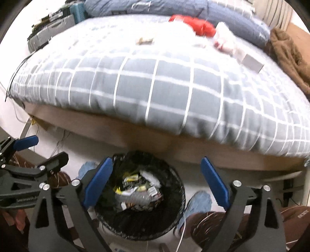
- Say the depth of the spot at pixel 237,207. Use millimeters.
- 44 mm
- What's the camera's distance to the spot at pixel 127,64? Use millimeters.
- 153 mm
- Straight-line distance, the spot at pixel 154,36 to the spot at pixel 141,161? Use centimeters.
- 34.6 cm
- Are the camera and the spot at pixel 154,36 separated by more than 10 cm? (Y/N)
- Y
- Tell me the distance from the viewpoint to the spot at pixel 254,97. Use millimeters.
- 151 mm
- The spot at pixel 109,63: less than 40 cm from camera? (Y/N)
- Y
